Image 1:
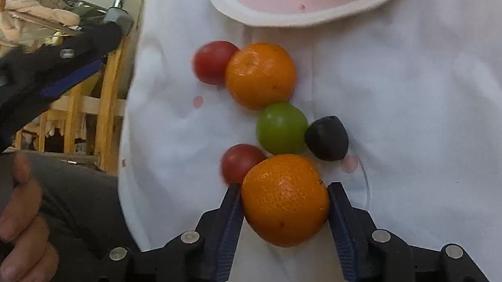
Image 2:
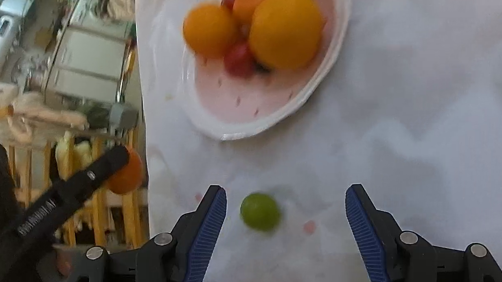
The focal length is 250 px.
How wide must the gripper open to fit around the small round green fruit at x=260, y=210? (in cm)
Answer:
3.4 cm
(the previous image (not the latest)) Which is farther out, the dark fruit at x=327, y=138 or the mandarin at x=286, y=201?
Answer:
the dark fruit
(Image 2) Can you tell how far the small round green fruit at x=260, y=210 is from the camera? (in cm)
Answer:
18.0 cm
